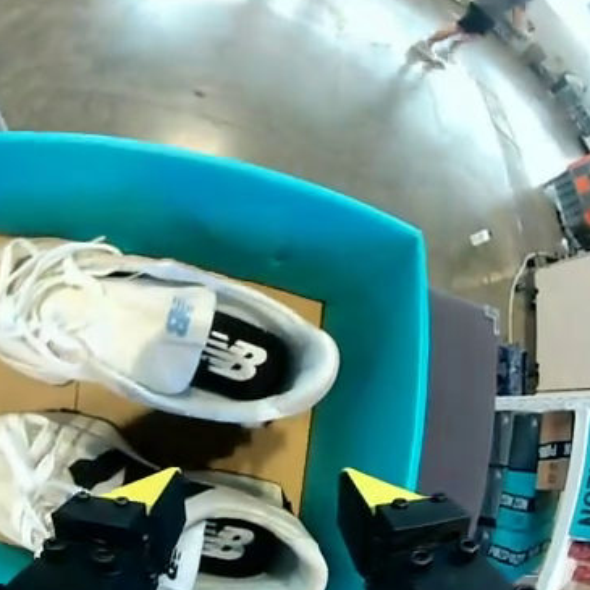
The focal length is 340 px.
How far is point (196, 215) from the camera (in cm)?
20.8
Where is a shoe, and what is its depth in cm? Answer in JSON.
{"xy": [181, 338], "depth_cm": 17.6}
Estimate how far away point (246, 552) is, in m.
0.22
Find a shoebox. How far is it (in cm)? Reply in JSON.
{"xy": [238, 220], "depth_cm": 21.1}
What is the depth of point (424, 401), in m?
0.19
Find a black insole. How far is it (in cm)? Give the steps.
Pixel: (246, 362)
Edge pixels: (234, 398), (257, 327)
Apparent span = √((257 − 234)² + (398 − 327)²) = 75 px
Physical span ≈ 4.8 cm
Depth = focal length × physical span / apparent span = 340 × 4.8 / 75 = 21.8 cm
